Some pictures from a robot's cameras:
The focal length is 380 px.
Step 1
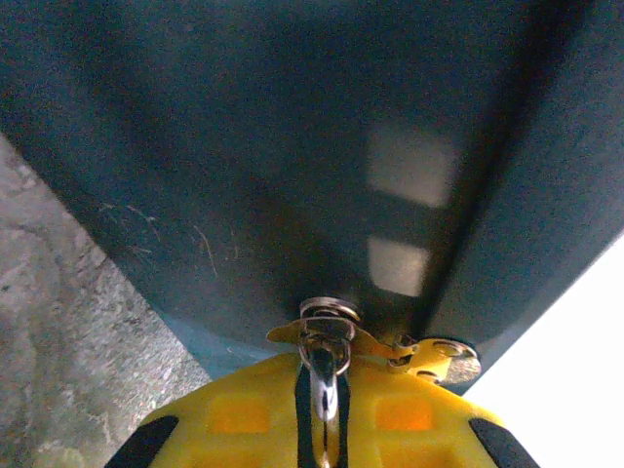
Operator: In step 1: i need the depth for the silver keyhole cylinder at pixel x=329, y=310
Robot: about 0.07 m
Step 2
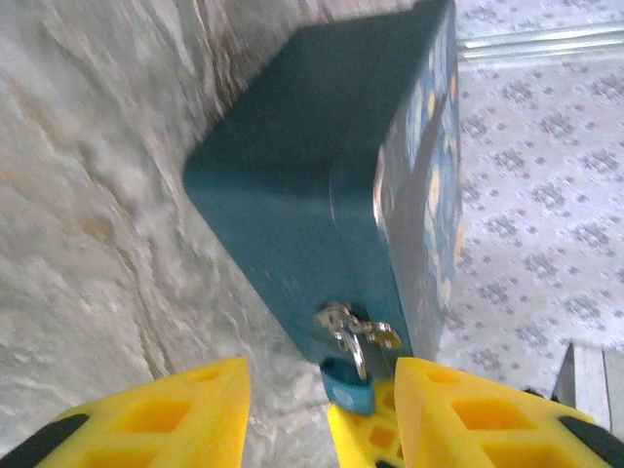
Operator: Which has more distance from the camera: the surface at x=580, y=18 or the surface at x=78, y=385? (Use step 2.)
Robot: the surface at x=580, y=18
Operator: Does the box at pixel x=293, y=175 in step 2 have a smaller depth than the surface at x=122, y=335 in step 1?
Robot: no
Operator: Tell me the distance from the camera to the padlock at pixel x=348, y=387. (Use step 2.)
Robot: about 0.17 m
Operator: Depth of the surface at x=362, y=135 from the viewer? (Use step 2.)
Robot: about 0.11 m
